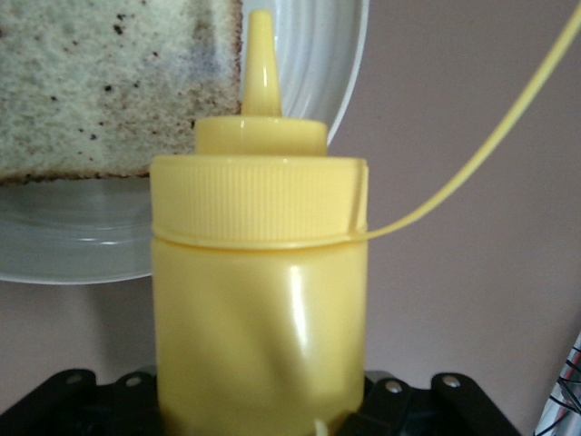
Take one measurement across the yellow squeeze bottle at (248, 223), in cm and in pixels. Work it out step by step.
Actual size ≈ 5.5 cm
Edge pixels: (153, 223), (366, 223)
Size in pixels = 366 - 153 = 213 px
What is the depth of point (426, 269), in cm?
26.7
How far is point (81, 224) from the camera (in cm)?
14.3
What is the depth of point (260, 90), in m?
0.098
